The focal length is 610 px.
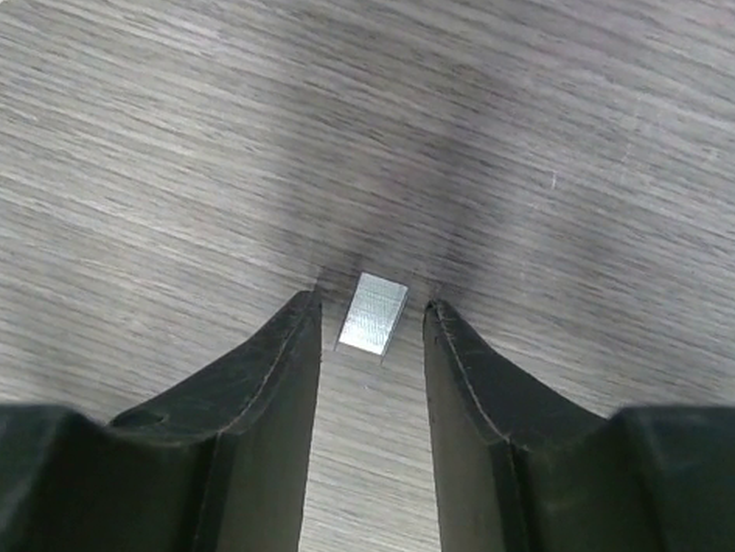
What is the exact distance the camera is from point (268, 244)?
149 millimetres

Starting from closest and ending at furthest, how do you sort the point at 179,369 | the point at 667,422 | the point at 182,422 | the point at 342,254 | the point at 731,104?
the point at 667,422 < the point at 182,422 < the point at 731,104 < the point at 342,254 < the point at 179,369

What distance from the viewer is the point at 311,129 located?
134 mm

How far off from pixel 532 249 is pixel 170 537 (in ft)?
0.348

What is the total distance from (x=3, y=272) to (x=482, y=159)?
12.8cm

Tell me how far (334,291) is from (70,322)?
7.5cm

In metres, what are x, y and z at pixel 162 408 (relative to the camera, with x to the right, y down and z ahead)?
(-0.027, 0.017, 0.081)

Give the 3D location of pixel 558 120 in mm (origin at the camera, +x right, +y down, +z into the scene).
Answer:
(41, -33, 126)

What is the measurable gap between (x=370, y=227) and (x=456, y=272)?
0.023 m

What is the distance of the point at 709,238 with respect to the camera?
134mm

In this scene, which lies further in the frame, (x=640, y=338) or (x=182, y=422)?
(x=640, y=338)

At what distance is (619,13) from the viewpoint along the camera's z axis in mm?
115

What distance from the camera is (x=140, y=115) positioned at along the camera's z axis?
138 millimetres

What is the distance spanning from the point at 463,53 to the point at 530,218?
0.130 ft

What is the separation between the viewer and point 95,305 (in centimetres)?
16.4

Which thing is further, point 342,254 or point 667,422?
point 342,254

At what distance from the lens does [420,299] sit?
0.151m

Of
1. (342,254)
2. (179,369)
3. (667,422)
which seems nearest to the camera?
(667,422)

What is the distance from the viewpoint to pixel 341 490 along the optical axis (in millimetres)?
184

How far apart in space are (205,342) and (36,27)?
0.085 metres

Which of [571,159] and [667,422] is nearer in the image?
[667,422]

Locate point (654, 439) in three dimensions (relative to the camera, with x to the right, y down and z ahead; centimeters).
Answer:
(1.6, 0.9, 3.4)

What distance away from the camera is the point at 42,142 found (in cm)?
14.4
